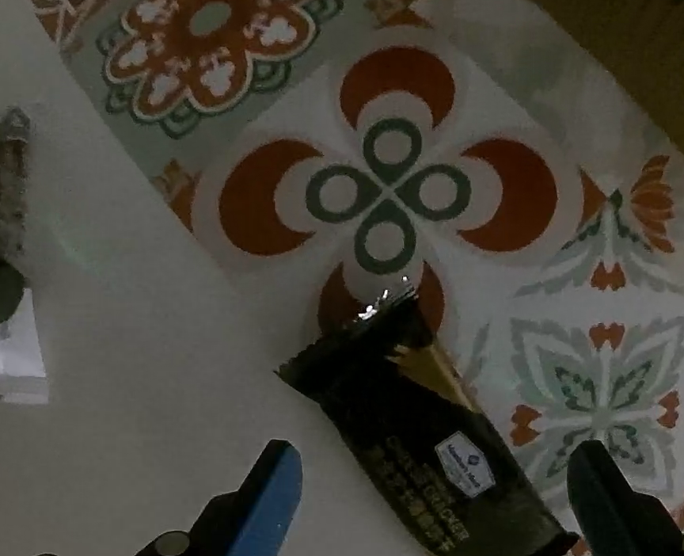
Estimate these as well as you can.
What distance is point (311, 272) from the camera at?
135 millimeters

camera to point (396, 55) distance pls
140 millimeters

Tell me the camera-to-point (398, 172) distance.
136 millimeters

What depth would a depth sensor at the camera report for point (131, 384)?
136 millimeters

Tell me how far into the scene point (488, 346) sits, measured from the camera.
128 millimeters

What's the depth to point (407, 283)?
132 millimeters

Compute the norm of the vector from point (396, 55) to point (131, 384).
127 millimeters

